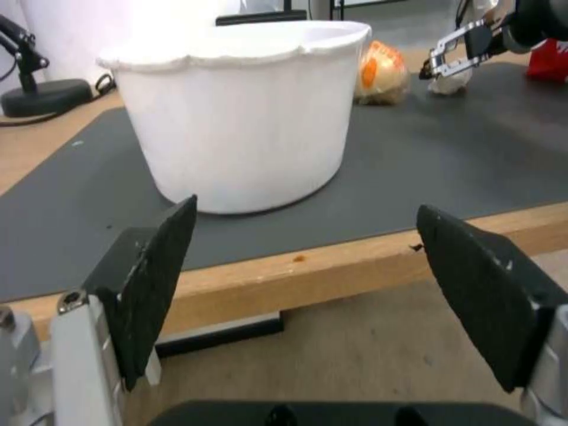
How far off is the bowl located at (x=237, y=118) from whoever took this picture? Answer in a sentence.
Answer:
Relative to the camera, the bowl located at (x=237, y=118) sits at a depth of 18.1 cm.
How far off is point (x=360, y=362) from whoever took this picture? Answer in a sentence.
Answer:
Relative to the camera, point (x=360, y=362) sits at a depth of 103.4 cm.
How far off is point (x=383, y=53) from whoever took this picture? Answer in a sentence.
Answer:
Relative to the camera, point (x=383, y=53) sits at a depth of 40.7 cm.
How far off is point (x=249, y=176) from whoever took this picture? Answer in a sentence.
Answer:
Relative to the camera, point (x=249, y=176) sits at a depth of 20.4 cm.
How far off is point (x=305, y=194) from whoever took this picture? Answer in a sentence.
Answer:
Relative to the camera, point (x=305, y=194) sits at a depth of 23.6 cm.
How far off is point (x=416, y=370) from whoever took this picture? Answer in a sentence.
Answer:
Relative to the camera, point (x=416, y=370) sits at a depth of 100.0 cm.
